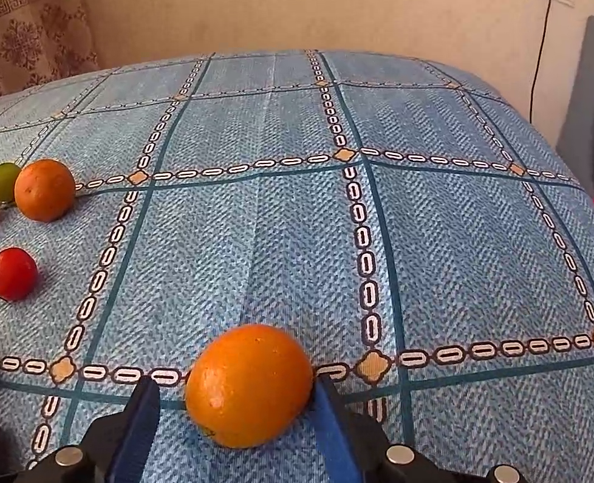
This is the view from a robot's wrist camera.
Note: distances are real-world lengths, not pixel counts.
From the spot at (203, 332) to the spot at (261, 449) it is 5.3 cm.
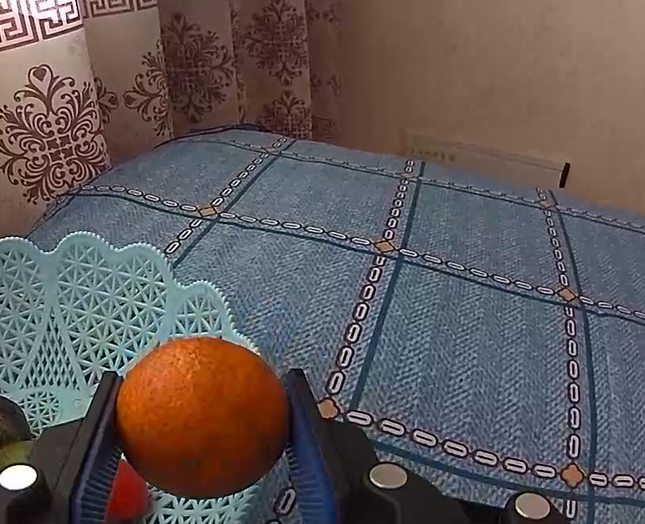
From the spot at (260, 420) to the spot at (324, 37) it is 106.9 cm.
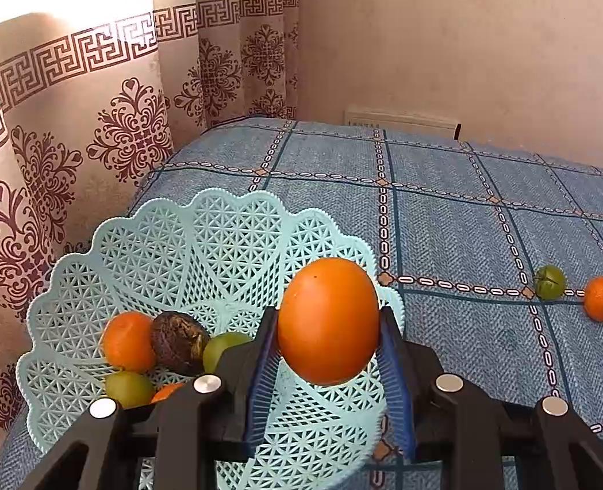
From the spot at (346, 425) to the spot at (503, 35) it is 122.8 cm.
